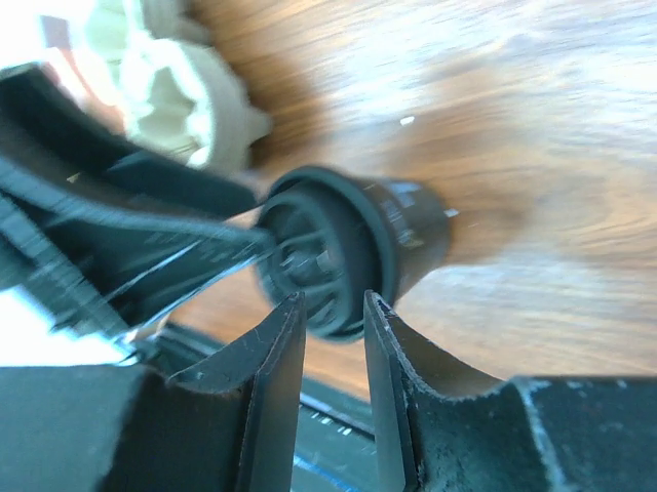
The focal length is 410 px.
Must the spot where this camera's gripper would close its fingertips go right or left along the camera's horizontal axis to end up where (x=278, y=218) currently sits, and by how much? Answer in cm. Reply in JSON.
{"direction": "left", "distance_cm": 2.7}

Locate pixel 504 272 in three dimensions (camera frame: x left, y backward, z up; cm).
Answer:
(-10.1, -24.1, -1.2)

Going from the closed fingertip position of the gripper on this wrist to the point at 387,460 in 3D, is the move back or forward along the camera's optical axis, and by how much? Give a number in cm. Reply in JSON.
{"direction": "back", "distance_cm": 6.4}

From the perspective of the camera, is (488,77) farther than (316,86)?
No

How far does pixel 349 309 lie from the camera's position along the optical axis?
0.585ft

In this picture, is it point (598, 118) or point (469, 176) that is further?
point (469, 176)

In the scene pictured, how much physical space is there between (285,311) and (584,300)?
0.581ft

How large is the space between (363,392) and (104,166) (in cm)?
25.3

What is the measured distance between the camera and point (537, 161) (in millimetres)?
216

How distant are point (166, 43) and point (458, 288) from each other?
26.6 centimetres

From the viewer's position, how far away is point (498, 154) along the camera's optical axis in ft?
0.750

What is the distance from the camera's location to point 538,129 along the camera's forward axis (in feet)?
0.698

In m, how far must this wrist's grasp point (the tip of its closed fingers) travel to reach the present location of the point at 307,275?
0.047

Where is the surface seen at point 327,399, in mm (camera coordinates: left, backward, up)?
(8, -371, -135)

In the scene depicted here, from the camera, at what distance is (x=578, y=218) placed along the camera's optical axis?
0.690 ft

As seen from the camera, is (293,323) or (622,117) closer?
(293,323)

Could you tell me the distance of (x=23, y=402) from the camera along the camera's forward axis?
0.106ft

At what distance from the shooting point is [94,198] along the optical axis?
153 mm

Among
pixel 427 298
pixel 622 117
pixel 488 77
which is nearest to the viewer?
pixel 622 117

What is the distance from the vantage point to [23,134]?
0.538 ft

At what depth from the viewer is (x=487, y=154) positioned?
0.232 m

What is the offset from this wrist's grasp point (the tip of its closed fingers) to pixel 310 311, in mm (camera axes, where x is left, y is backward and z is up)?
(11, -45, -10)

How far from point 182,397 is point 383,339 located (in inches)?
2.52

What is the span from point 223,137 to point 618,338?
0.887ft

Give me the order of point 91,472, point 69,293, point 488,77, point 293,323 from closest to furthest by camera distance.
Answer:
1. point 91,472
2. point 293,323
3. point 69,293
4. point 488,77

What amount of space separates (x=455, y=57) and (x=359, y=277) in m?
0.147

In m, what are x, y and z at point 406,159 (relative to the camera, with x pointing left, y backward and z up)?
(-0.046, -0.266, 0.061)
